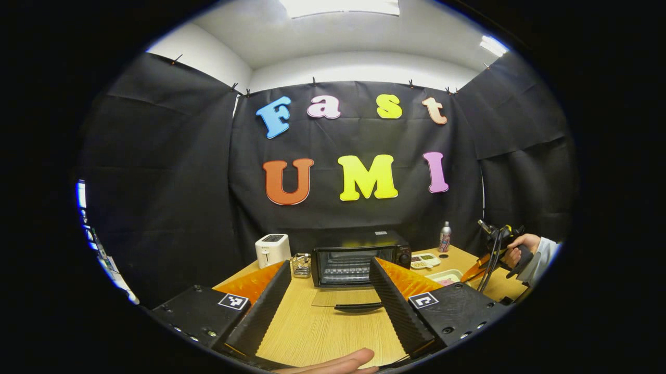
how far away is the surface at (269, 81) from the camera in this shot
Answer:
That's 46.5 inches.
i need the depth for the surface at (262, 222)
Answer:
Looks like 35.1 inches.
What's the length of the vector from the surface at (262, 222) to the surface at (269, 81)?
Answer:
They're about 56.6 inches apart.
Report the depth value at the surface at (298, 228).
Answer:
Roughly 34.9 inches.
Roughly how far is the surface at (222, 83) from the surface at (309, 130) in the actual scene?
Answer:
Close to 31.9 inches.
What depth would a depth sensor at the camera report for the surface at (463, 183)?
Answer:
Its depth is about 32.1 inches.
